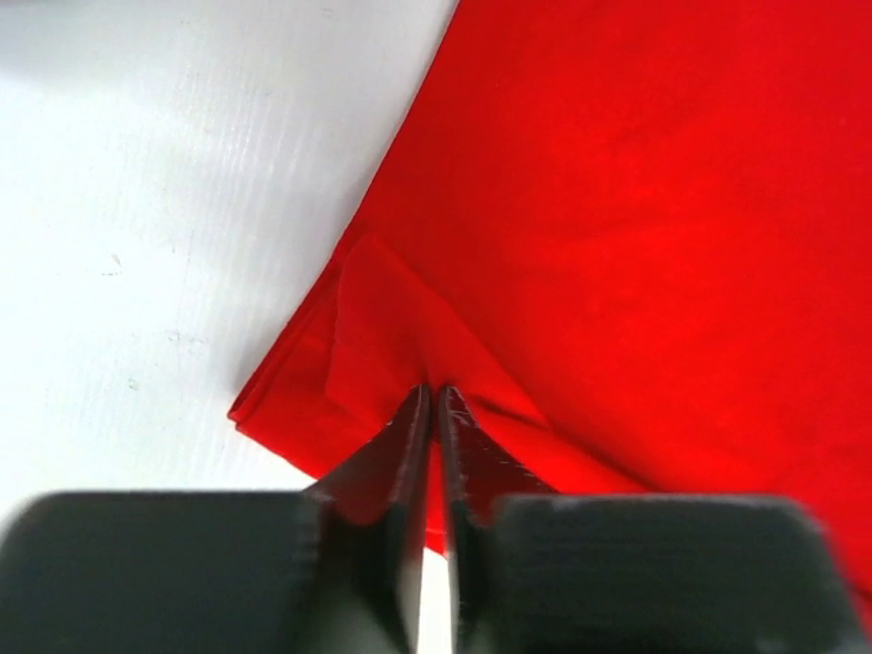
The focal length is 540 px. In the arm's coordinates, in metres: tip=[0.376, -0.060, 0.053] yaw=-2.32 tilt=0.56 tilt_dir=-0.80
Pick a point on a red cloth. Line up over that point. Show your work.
Red cloth: at (609, 232)
Spot straight below the gripper: (431, 356)
Offset right in the image ≈ 0.058 m
Offset up in the image ≈ 0.040 m
Image right, in the arm's axes = (cos(yaw), sin(yaw)) = (cos(-2.32), sin(-2.32)) = (-0.681, -0.732)
Image up, in the arm's axes = (-sin(yaw), cos(yaw)) = (0.732, -0.681)
Move = offset right × image right + offset up × image up = 0.058 × (-0.681, -0.732) + 0.040 × (0.732, -0.681) = (-0.010, -0.070) m
Goal = tip + move = (0.376, -0.060) + (-0.010, -0.070) = (0.366, -0.130) m
Length of the move = √((-0.010)² + (-0.070)²) = 0.071 m
Lined up already (within 0.02 m)? 0.071 ≥ 0.02, so no
